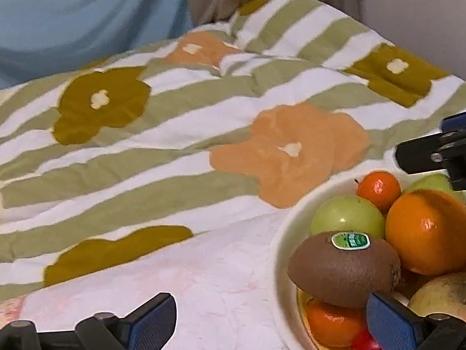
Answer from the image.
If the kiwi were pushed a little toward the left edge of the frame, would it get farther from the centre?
no
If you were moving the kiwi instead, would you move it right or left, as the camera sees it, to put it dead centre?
left
